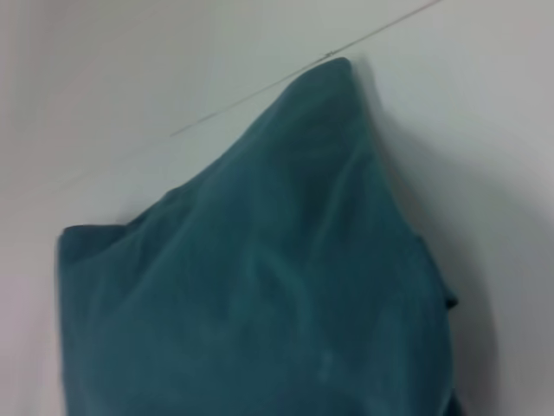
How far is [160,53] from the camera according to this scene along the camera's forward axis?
477 millimetres

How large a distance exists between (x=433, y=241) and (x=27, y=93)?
577 mm

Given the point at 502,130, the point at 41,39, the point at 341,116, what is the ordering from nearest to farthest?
1. the point at 502,130
2. the point at 341,116
3. the point at 41,39

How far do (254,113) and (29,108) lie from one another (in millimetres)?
386

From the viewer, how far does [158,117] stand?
443mm

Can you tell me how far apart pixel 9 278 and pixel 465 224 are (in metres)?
0.45

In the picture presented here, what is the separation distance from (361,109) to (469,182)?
0.259 ft

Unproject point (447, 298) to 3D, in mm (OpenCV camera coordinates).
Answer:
(73, 39, 233)

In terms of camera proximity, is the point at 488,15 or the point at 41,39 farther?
the point at 41,39

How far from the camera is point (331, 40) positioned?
0.34m

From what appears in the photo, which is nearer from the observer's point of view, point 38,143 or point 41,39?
point 38,143

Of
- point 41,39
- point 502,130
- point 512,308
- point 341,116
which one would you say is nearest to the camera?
point 512,308

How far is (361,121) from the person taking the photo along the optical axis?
29.1 centimetres

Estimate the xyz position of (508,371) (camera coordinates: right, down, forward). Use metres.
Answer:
(0.090, 0.064, 0.211)

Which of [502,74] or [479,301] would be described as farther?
[502,74]

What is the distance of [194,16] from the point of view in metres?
0.46

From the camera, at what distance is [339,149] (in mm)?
277

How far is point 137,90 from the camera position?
1.578 ft

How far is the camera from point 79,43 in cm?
59.9

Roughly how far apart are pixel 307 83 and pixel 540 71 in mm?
127

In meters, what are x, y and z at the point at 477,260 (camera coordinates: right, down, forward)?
(0.086, 0.022, 0.234)

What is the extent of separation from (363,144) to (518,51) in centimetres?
8.6

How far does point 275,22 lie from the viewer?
386mm
